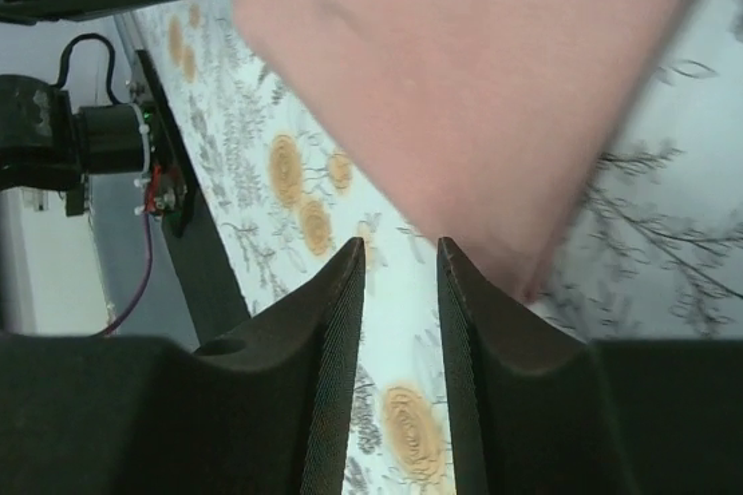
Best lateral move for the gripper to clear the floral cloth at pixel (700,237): left.
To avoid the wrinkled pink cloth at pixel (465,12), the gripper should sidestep left.
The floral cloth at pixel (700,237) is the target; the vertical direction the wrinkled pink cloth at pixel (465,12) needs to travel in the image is down.
